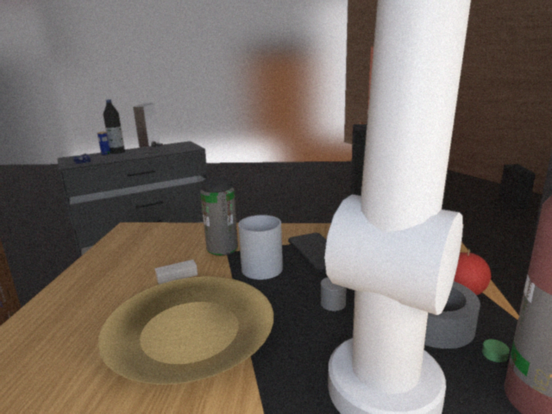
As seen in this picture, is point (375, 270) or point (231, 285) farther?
point (231, 285)

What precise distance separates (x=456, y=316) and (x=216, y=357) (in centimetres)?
32.7

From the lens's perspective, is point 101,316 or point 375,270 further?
point 101,316

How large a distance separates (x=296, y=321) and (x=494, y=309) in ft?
1.026

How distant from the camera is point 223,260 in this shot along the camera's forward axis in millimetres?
816

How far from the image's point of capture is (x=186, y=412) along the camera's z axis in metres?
0.470

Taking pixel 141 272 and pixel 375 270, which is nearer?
pixel 375 270

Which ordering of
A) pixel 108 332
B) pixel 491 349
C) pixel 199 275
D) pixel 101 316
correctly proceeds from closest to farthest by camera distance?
pixel 491 349 < pixel 108 332 < pixel 101 316 < pixel 199 275

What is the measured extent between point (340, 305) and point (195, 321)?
0.750ft

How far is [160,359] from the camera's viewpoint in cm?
54.8

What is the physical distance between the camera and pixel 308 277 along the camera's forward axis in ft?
2.440

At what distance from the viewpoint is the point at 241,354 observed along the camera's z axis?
53.3 centimetres

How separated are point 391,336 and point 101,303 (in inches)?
19.64

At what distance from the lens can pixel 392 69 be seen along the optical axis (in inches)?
13.73

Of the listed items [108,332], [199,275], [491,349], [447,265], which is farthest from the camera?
[199,275]

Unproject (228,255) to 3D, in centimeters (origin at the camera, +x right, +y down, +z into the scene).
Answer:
(-9.9, 10.1, 83.5)

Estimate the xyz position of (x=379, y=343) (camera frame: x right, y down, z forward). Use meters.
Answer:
(0.108, 0.143, 0.423)

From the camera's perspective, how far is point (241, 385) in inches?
19.87

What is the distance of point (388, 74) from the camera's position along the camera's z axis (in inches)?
13.86

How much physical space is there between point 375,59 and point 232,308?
0.442 metres

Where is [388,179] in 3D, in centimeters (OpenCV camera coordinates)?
(10.3, -2.5, 36.9)

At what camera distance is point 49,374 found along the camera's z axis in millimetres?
534

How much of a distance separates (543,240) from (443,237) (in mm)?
124
